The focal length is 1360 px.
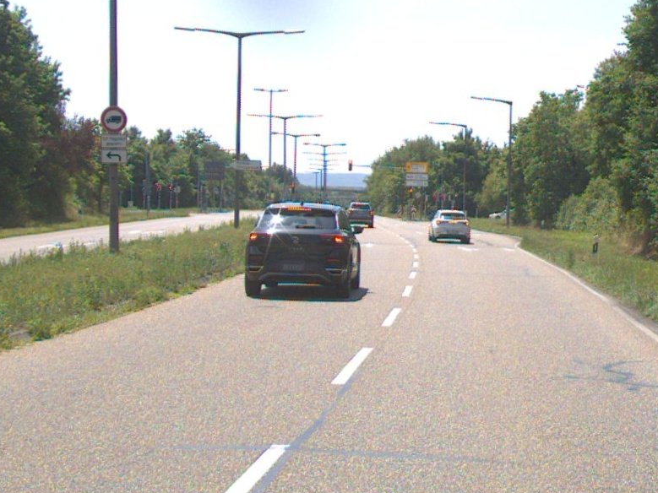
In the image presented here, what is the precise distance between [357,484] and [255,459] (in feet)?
3.41

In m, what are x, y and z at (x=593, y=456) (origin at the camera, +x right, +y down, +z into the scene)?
(1.71, 1.30, 8.76)

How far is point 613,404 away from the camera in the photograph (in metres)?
11.1

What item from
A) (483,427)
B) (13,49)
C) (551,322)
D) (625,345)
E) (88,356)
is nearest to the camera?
(483,427)

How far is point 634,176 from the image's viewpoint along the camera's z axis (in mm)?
48391

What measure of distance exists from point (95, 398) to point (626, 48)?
5254 cm

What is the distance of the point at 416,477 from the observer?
317 inches

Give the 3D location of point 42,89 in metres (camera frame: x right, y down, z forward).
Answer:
(-14.74, -7.85, 73.61)

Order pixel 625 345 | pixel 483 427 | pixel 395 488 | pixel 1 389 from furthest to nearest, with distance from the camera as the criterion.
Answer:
pixel 625 345 > pixel 1 389 > pixel 483 427 > pixel 395 488

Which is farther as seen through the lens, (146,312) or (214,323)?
(146,312)

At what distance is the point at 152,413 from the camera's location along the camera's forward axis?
10.7m

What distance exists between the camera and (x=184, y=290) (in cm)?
2368

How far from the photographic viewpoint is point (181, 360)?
557 inches

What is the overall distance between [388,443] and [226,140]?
55311 mm

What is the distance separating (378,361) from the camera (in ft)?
46.1

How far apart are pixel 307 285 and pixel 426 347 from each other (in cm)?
703

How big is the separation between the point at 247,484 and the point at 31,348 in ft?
25.6

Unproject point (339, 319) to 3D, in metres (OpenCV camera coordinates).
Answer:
(0.16, 0.97, 19.29)

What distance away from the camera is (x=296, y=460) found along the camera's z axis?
28.3 ft

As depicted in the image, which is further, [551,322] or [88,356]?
[551,322]

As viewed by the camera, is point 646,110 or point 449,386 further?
point 646,110

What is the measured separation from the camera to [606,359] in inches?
581

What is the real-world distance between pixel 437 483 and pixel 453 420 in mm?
2371
